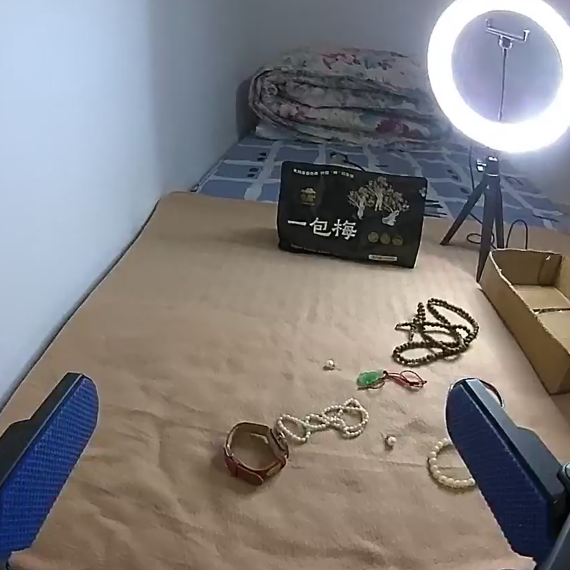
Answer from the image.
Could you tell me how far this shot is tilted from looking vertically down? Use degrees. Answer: 56°
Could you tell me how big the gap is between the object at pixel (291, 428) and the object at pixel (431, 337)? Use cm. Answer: 8.6 cm
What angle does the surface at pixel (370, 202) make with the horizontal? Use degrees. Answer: 78°
